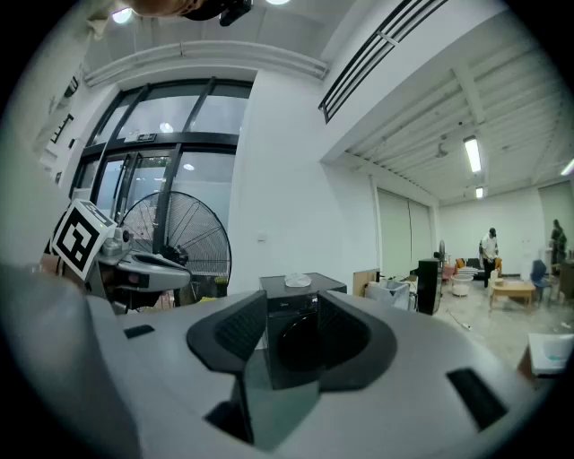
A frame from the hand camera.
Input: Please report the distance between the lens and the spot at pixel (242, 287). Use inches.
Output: 54.1
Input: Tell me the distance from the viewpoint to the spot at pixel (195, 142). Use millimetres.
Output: 1598
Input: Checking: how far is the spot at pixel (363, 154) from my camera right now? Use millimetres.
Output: 2006
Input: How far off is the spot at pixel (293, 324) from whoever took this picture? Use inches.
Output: 29.4
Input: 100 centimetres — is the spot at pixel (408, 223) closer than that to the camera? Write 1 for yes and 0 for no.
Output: 0
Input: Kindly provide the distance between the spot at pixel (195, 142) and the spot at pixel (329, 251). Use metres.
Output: 2.559
